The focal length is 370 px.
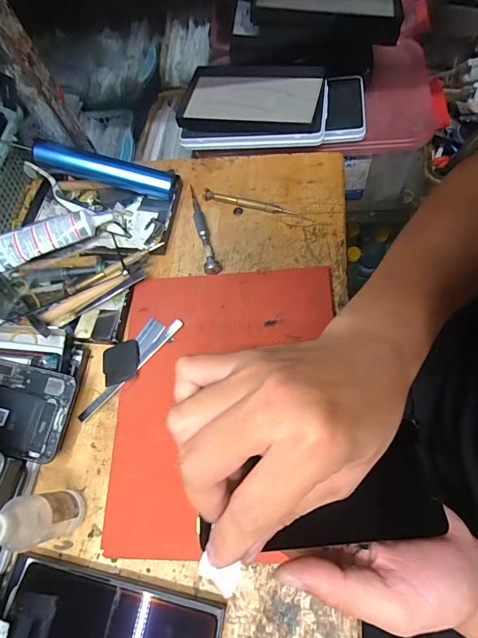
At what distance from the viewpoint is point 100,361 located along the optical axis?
37.2cm

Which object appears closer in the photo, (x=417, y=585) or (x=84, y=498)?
(x=417, y=585)

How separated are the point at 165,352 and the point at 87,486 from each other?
0.13 m

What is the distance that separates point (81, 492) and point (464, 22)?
2.660 ft

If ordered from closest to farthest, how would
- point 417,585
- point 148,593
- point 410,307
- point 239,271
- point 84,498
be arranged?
point 417,585
point 410,307
point 148,593
point 84,498
point 239,271

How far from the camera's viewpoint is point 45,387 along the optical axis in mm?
337

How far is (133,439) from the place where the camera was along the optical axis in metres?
0.33

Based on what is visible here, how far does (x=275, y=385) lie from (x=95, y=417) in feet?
0.79

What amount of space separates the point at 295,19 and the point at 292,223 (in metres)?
0.24

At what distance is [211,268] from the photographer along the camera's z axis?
383 mm

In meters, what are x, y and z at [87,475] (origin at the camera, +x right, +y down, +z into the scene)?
(-0.134, 0.138, 0.332)

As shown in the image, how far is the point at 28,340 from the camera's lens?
1.210ft

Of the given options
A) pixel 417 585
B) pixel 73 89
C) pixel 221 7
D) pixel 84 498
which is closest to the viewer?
pixel 417 585

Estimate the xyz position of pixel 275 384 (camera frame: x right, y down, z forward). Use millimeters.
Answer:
(17, 30, 174)

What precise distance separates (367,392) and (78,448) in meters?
0.28

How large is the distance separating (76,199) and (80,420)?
0.886 feet

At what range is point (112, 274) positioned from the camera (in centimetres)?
38.6

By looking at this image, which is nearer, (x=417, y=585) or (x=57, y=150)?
(x=417, y=585)

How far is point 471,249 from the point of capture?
0.873 ft

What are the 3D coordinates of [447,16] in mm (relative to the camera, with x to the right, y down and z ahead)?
(322, -467, 578)

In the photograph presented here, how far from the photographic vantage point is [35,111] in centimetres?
37.9

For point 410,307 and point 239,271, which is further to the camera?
point 239,271

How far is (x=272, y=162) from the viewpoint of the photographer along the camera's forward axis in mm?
441
